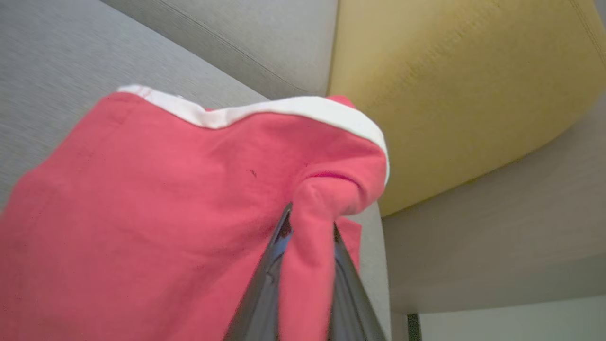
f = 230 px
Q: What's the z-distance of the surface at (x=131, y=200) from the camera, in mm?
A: 134 mm
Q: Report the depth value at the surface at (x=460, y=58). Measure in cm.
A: 30.0 cm
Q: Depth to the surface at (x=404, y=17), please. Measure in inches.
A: 15.6 in
